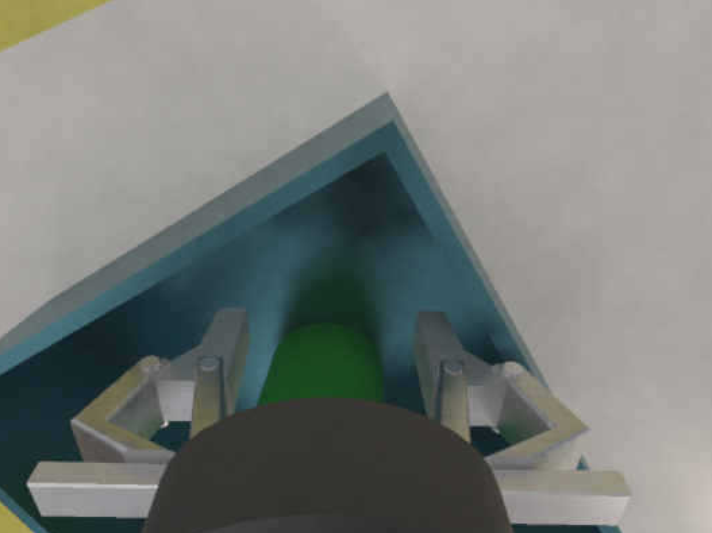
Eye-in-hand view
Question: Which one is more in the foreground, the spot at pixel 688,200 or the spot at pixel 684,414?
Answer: spot at pixel 688,200

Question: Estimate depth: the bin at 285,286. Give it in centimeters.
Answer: 21.1

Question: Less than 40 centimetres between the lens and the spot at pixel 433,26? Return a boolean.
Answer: true

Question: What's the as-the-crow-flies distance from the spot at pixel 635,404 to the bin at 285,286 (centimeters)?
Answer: 16.4

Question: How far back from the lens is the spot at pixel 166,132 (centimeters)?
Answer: 18.9

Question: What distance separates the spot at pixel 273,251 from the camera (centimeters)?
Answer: 20.4

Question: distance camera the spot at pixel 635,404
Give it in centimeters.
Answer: 23.1

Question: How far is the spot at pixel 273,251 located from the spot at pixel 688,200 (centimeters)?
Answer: 15.9

